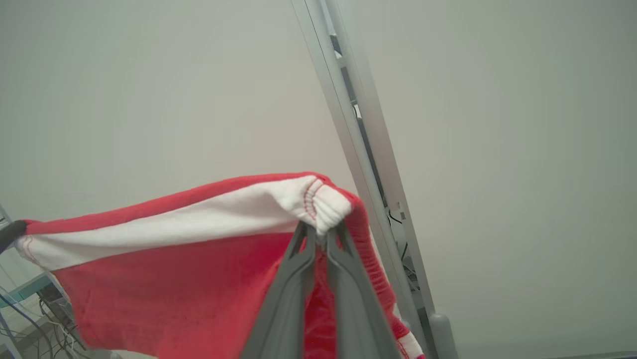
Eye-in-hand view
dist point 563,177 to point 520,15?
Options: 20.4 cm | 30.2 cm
20.4 cm
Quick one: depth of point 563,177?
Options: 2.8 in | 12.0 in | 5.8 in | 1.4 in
12.0 in
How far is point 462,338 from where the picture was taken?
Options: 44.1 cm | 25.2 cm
44.1 cm
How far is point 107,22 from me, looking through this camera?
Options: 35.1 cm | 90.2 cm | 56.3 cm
35.1 cm
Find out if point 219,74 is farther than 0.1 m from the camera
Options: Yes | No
Yes
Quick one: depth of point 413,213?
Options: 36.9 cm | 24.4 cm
36.9 cm
